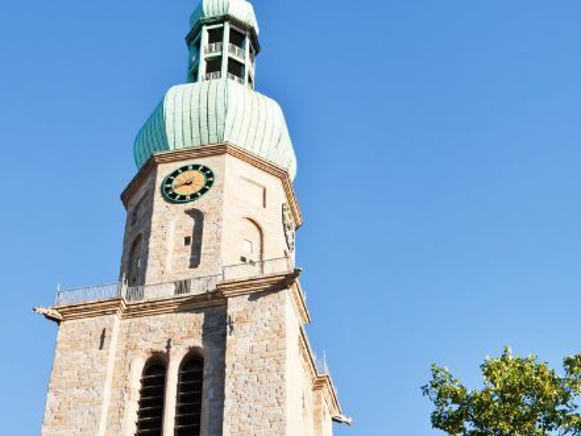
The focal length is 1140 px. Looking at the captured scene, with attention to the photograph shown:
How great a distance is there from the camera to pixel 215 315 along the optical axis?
38.7 metres

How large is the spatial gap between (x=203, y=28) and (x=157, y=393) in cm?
1924

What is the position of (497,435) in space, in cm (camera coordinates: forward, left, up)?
(2309, -420, -441)

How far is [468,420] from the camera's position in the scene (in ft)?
77.7

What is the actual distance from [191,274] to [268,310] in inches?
189

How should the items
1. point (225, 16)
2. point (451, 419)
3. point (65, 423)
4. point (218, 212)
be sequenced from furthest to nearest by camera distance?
point (225, 16) → point (218, 212) → point (65, 423) → point (451, 419)

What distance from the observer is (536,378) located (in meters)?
23.5

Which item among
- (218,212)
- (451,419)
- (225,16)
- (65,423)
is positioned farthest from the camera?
(225,16)

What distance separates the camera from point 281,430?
34.4 meters

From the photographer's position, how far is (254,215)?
44.0 metres

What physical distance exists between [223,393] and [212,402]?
530 millimetres

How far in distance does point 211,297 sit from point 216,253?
2994mm

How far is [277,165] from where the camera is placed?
4589cm

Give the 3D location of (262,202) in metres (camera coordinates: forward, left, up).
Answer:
(44.82, 1.09, 0.62)

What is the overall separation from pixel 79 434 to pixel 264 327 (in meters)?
6.69

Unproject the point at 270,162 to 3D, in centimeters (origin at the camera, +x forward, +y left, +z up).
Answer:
(4568, 79, 222)

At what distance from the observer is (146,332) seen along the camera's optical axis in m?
38.9

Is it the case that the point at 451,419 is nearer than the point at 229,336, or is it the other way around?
the point at 451,419

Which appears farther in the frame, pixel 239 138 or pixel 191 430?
pixel 239 138

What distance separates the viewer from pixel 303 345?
1570 inches

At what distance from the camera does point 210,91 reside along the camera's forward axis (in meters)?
46.9

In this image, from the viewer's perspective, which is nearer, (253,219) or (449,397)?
(449,397)

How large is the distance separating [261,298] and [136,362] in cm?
471
